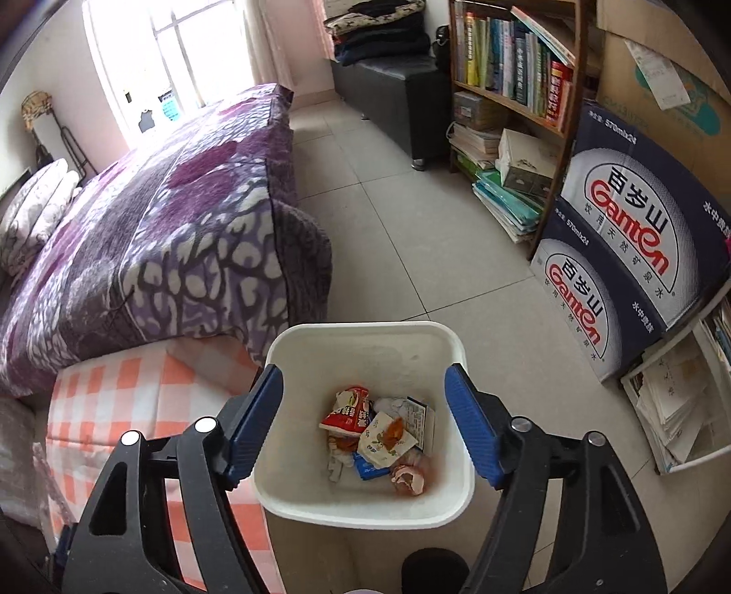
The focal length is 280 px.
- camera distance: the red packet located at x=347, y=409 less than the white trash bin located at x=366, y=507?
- nope
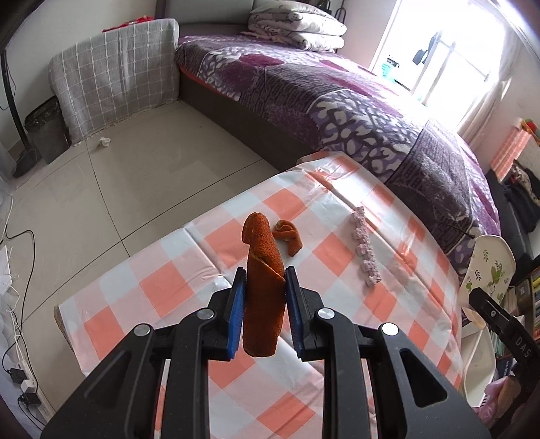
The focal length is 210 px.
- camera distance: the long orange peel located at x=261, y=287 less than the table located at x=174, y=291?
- yep
